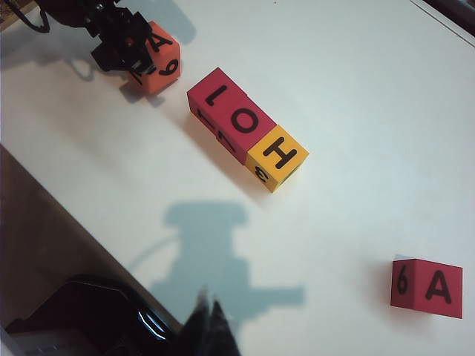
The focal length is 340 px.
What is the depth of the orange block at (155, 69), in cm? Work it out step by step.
Real size ≈ 7.7 cm
Opposite edges: (147, 93), (169, 34)
Size in the image = sqrt((169 - 147)^2 + (93 - 34)^2) = 63 px
Distance from the camera = focal length * real size / size in the image = 340 * 7.7 / 63 = 41.6 cm
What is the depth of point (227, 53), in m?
0.465
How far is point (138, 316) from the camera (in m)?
0.969
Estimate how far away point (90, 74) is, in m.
0.444
